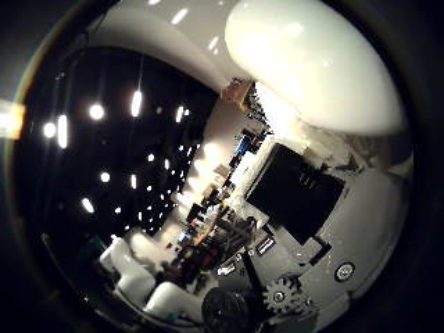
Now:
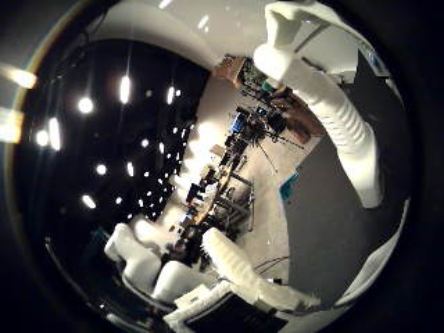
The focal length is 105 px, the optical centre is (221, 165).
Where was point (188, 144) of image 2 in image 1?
[192, 163]
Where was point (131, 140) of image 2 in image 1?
[138, 153]
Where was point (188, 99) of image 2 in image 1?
[195, 119]
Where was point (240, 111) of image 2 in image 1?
[246, 133]
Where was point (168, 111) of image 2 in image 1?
[176, 129]
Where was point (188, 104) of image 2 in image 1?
[195, 124]
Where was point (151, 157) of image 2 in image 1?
[156, 172]
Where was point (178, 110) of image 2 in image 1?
[185, 129]
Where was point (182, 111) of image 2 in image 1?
[189, 130]
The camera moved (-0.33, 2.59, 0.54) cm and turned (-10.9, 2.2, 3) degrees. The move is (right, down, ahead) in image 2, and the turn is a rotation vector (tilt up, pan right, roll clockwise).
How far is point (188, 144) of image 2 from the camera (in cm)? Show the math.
In image 1: (192, 163)
Lens distortion: small
Without the rotation = (192, 163) rotated by (10.9, -2.2, -3) degrees = (186, 144)
Disparity in x = 186 - 188 = -2 px, too small to triangulate
Depth by eye: about 678.0 cm
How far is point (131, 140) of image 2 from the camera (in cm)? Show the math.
In image 1: (138, 153)
Lens distortion: too large to triangulate
Depth by eye: about 299.2 cm
